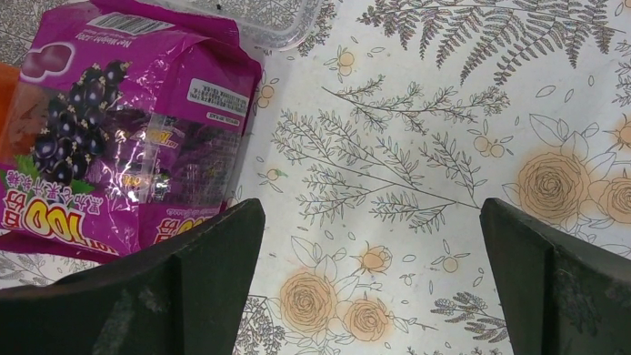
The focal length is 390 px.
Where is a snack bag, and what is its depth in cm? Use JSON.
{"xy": [111, 164], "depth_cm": 21.3}
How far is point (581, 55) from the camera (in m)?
0.235
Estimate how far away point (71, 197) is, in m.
0.217
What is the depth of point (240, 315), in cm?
12.7
